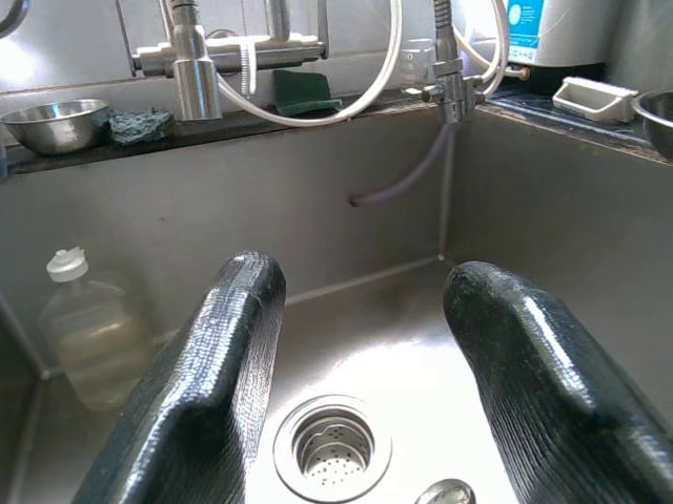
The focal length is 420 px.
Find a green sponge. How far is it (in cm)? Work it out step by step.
Position in the image: (300, 91)
Edge pixels: (274, 93), (329, 93)
Size in the image = 329 - 274 = 55 px
Real size ≈ 6.2 cm
Distance = focal length × real size / size in the image = 420 × 6.2 / 55 = 47.3 cm
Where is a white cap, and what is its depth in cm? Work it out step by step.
Position in the image: (68, 265)
Edge pixels: (62, 250), (71, 279)
Size in the image = √((71 - 62)² + (279 - 250)²) = 30 px
Real size ≈ 2.6 cm
Distance = focal length × real size / size in the image = 420 × 2.6 / 30 = 36.4 cm
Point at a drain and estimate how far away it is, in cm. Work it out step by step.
Position in the image: (332, 446)
Edge pixels: (285, 483), (374, 419)
Size in the image = √((374 - 285)² + (483 - 419)²) = 110 px
Real size ≈ 10.0 cm
Distance = focal length × real size / size in the image = 420 × 10.0 / 110 = 38.2 cm
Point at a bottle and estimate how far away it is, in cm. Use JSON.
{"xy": [95, 328], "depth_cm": 38.0}
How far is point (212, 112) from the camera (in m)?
0.247
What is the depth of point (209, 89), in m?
0.241
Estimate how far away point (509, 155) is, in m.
0.447
